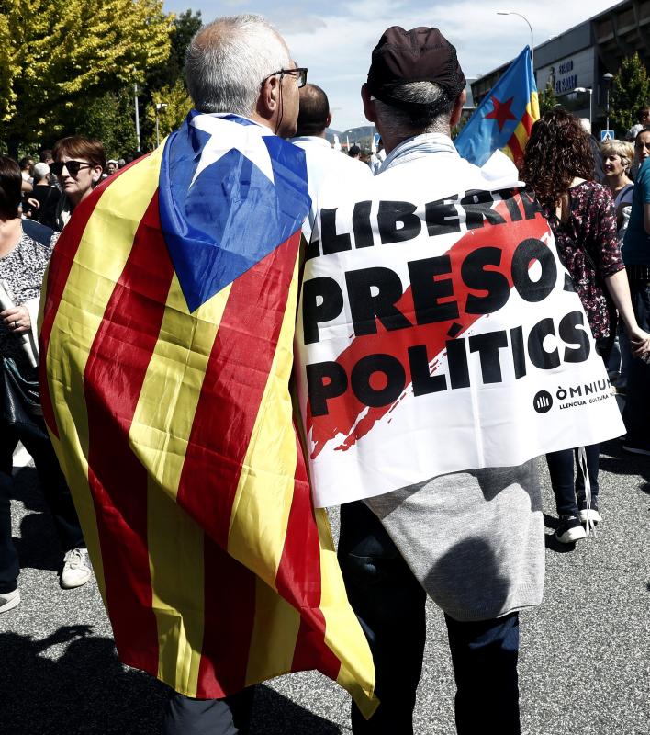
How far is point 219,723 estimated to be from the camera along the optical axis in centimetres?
187

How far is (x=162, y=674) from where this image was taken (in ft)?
6.08

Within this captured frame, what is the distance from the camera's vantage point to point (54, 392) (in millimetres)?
1831

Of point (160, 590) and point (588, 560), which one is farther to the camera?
point (588, 560)

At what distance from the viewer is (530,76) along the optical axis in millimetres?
6242

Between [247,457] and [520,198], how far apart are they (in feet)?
2.63

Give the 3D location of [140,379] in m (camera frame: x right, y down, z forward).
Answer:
(-0.38, 0.03, 1.73)

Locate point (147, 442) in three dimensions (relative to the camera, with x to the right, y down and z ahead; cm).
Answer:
(-37, 15, 171)

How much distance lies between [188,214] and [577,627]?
93.7 inches

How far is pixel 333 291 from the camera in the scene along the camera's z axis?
1.76 metres

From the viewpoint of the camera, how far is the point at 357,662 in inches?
71.0

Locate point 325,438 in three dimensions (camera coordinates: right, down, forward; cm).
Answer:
(0, 15, 178)

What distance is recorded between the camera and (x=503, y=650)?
200 cm

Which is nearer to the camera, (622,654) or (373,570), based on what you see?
(373,570)

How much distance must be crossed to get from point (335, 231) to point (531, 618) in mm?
2180

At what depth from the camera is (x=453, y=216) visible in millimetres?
1747

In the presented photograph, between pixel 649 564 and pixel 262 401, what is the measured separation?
9.14 feet

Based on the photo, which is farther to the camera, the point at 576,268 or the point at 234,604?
the point at 576,268

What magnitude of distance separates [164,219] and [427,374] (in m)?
0.64

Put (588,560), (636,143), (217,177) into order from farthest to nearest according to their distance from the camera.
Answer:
(636,143) > (588,560) > (217,177)

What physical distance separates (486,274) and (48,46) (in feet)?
89.5

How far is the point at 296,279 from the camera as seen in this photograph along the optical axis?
1.73m

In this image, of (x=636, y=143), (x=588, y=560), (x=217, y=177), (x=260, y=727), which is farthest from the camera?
(x=636, y=143)
